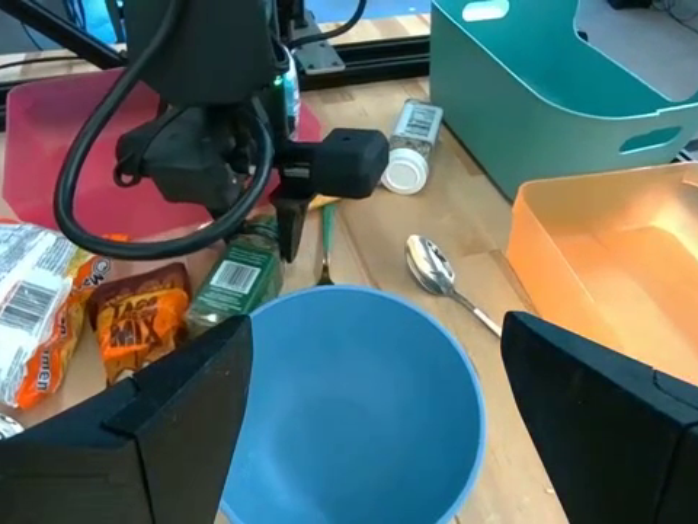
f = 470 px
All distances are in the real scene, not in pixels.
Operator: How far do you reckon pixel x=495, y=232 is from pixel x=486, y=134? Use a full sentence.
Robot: Pixel x=495, y=232 and pixel x=486, y=134 are 102 millimetres apart.
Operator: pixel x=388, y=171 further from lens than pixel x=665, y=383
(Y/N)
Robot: Y
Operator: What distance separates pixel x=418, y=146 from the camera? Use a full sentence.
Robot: Pixel x=418, y=146 has a depth from the camera of 448 millimetres.
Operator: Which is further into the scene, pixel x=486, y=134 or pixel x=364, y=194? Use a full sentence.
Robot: Out of pixel x=486, y=134 and pixel x=364, y=194, the one further from the camera is pixel x=486, y=134.
